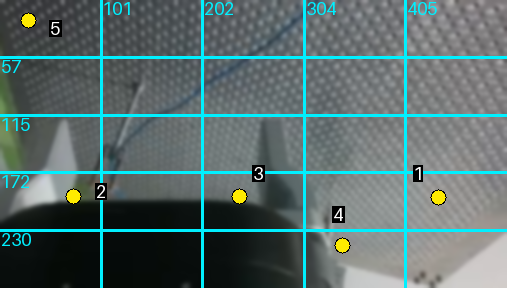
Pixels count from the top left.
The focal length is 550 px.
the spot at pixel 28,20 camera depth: 691 millimetres
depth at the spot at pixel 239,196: 956 millimetres
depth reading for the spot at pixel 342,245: 1034 millimetres
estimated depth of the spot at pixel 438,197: 854 millimetres
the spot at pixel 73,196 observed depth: 1072 millimetres
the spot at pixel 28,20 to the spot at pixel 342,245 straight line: 664 millimetres
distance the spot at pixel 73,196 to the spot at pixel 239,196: 352 millimetres
